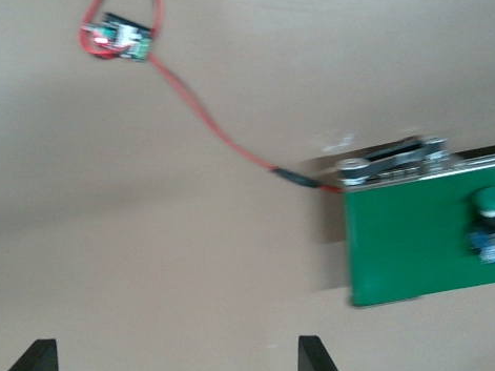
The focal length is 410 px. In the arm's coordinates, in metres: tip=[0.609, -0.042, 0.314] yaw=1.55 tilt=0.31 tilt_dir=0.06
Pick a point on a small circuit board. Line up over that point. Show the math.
Small circuit board: pixel (120, 35)
Going straight down, the gripper lands at: (187, 136)
Gap right in the picture ≈ -0.063 m
Gap up in the picture ≈ 0.110 m
Picture right, in the arm's axes = (cos(yaw), sin(yaw)) = (cos(1.55), sin(1.55)) = (0.021, 1.000)
Picture up, in the arm's axes = (-sin(yaw), cos(yaw)) = (-1.000, 0.021)
Move = gap right · picture right + gap up · picture up = -0.063 · (0.021, 1.000) + 0.110 · (-1.000, 0.021) = (-0.111, -0.061) m
Target = tip + move = (0.609, -0.042) + (-0.111, -0.061) = (0.498, -0.103) m
Distance to move = √((-0.111)² + (-0.061)²) = 0.127 m
Lined up before moving (within 0.02 m)? 0.127 ≥ 0.02, so no
